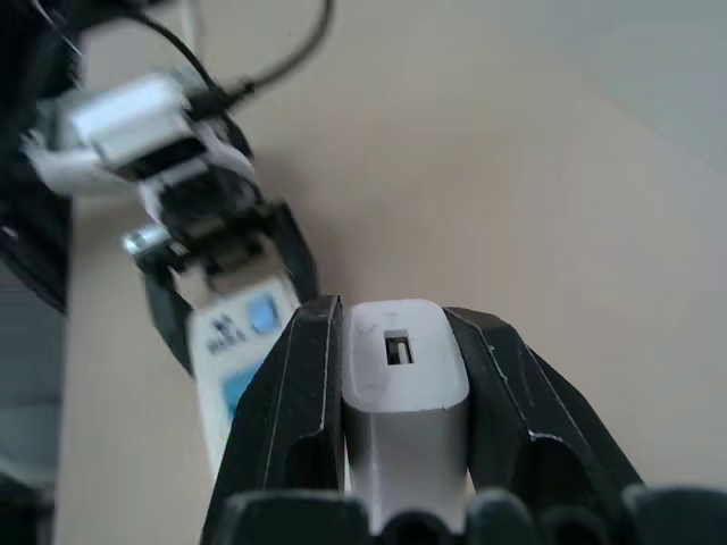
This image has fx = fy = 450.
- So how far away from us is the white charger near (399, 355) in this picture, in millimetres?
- 81 mm
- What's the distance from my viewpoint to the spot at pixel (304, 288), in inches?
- 9.0 in
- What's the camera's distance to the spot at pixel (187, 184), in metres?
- 0.225 m
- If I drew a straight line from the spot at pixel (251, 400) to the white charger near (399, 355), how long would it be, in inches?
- 1.1 in
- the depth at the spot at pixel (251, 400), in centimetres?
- 6.4 cm
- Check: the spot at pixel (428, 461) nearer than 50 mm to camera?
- no
